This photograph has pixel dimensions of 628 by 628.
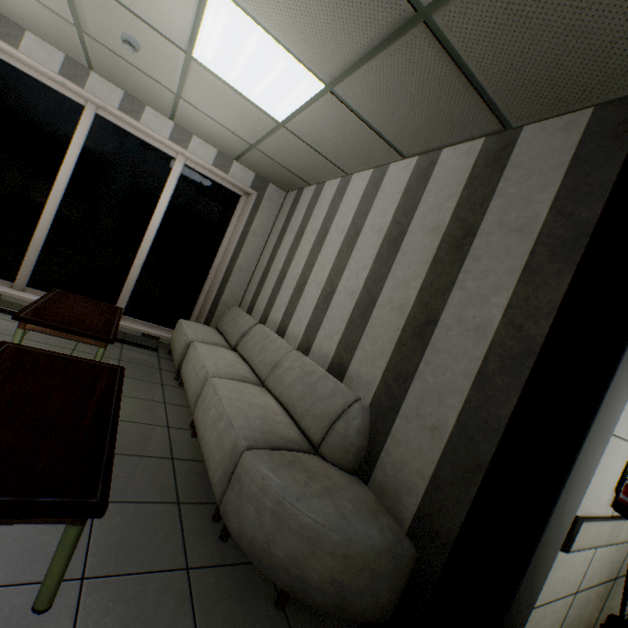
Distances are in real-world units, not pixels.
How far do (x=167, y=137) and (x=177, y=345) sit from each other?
3.05 meters

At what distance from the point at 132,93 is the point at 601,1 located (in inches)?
193

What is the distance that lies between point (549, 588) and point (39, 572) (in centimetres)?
252

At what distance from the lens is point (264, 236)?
5609 mm

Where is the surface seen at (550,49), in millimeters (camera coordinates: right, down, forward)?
(1200, -1339, 1590)

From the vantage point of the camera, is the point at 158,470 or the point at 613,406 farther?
the point at 158,470

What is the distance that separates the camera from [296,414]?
8.98 ft

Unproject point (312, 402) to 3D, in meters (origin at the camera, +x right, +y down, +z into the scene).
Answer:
(-0.01, 0.76, 2.68)

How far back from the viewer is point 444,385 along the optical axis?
6.46 ft

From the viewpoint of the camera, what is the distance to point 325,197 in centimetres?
426

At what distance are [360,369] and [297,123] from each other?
8.40ft

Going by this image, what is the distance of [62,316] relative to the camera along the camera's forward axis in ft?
10.4

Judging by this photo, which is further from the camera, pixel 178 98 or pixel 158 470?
pixel 178 98

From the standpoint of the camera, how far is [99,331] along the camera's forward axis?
3.22m

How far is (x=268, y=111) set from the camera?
3.24 meters

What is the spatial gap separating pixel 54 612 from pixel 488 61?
3.44 m

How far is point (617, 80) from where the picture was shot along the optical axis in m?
1.60

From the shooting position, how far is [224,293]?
5500 mm

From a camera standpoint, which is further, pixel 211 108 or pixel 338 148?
pixel 211 108

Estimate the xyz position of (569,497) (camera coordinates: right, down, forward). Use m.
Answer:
(1.15, 0.82, 1.41)

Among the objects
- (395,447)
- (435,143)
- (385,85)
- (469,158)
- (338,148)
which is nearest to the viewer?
(395,447)

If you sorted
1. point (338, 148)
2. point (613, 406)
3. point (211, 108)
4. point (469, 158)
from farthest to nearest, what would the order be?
1. point (211, 108)
2. point (338, 148)
3. point (469, 158)
4. point (613, 406)

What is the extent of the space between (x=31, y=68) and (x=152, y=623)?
227 inches
